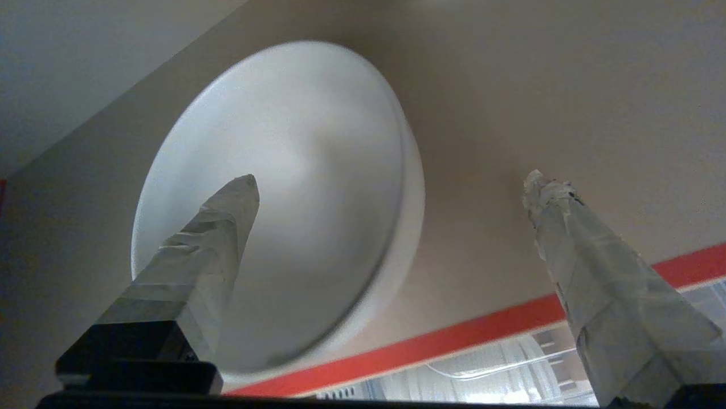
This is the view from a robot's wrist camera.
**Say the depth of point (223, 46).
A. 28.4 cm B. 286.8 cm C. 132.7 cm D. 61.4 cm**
A. 28.4 cm

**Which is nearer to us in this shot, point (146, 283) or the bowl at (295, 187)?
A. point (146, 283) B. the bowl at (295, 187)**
A. point (146, 283)

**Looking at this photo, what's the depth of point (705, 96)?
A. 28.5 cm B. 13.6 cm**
B. 13.6 cm

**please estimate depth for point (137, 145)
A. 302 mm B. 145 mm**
A. 302 mm

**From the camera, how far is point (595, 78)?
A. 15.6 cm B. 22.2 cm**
A. 15.6 cm

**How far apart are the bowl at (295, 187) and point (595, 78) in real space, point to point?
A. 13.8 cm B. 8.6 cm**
A. 13.8 cm

